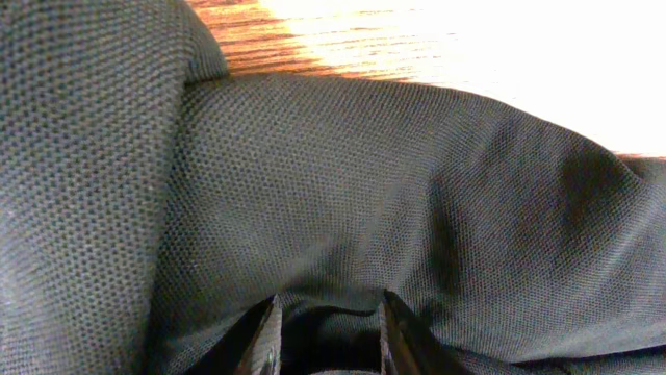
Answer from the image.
How far off is point (214, 104) from whoever took this picture? In cm, please.
6.8 centimetres
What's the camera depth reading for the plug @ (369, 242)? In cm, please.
I'd need a view that shows the plug, and this one doesn't.
Farther one, point (236, 220) or point (606, 240)?
Point (606, 240)
